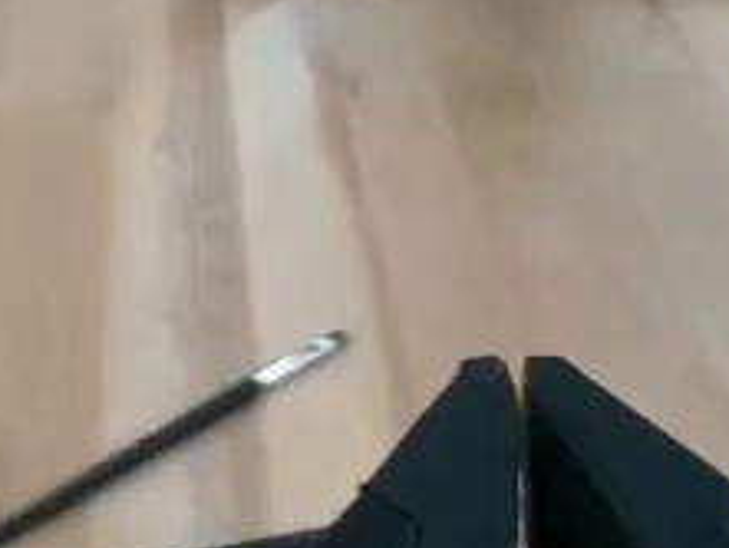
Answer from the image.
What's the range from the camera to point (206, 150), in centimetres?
about 40.8 centimetres

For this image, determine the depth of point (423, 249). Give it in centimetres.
about 38.5 centimetres

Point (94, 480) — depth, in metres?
about 0.288 metres

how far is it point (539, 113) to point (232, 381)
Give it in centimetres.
about 21.4 centimetres

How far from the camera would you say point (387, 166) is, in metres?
about 0.420 metres

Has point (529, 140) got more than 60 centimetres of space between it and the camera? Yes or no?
no

